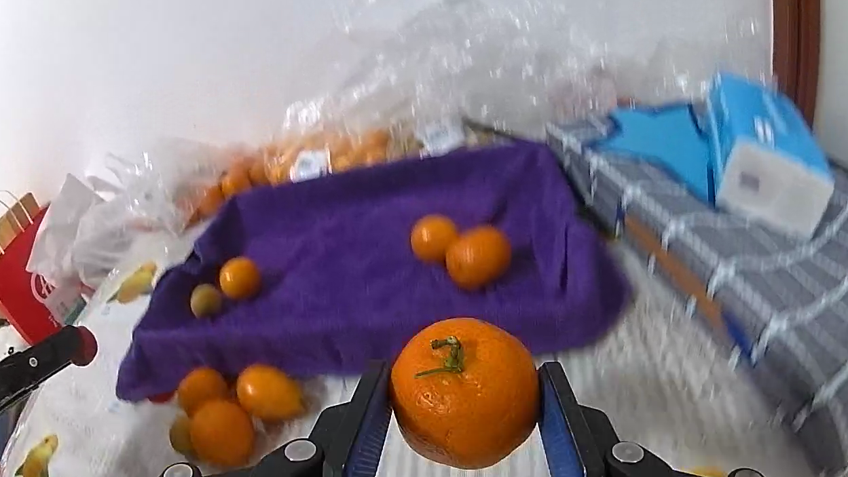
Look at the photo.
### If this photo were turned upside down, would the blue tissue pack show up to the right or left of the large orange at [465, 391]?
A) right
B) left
B)

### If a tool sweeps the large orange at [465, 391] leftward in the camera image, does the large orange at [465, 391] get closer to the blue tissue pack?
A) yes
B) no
B)

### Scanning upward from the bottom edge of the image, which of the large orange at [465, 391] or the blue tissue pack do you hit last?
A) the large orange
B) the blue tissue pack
B)

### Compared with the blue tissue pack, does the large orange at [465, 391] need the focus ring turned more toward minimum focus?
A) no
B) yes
B)

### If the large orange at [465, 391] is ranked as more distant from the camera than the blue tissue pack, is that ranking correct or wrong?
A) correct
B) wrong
B)

